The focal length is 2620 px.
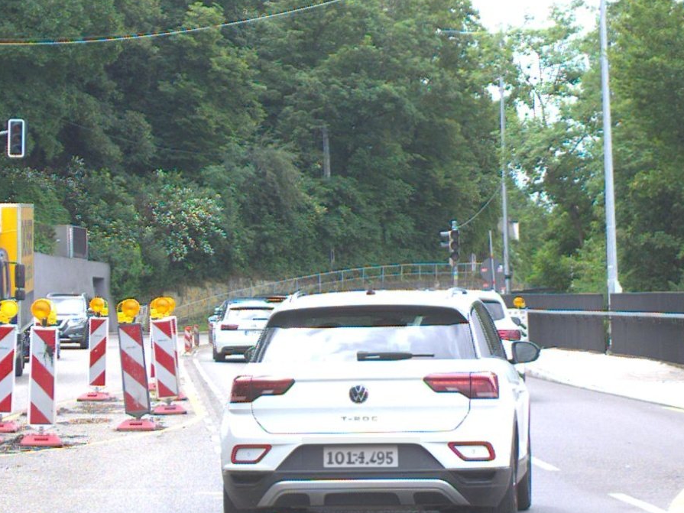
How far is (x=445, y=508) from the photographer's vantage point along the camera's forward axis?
1469 centimetres

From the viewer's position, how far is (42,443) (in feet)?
90.7

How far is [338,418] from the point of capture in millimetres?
14818

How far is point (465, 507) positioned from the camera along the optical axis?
1468 cm

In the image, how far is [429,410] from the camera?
14.6 metres

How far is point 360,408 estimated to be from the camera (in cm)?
1480

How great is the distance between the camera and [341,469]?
1483cm

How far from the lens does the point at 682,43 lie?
45.7 meters

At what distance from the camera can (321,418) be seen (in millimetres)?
14831
